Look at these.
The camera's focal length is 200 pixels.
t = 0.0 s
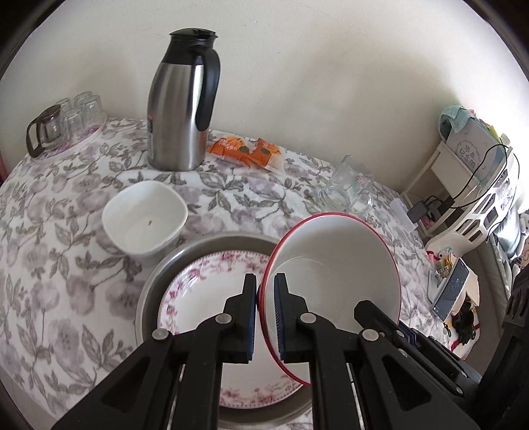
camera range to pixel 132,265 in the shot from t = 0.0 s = 23.5 cm
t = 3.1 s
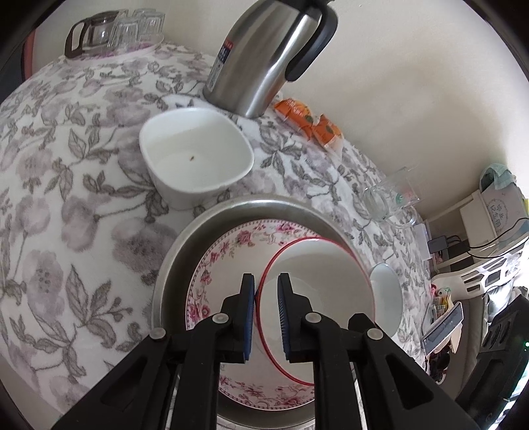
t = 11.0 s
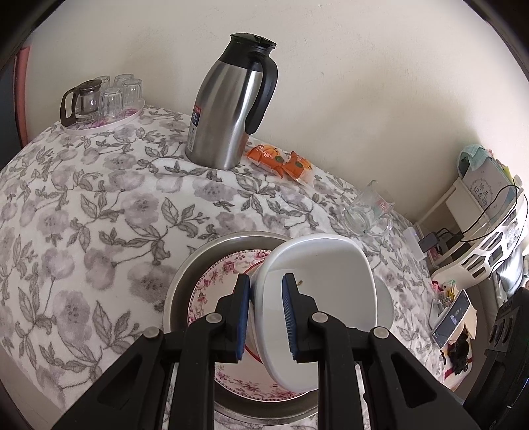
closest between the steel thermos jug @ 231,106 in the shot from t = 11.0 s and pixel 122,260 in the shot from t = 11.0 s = pixel 122,260 in the shot from t = 11.0 s
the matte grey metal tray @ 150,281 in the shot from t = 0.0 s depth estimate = 18.7 cm
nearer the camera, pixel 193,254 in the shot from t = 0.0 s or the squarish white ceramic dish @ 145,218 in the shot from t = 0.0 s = pixel 193,254 in the shot from t = 0.0 s
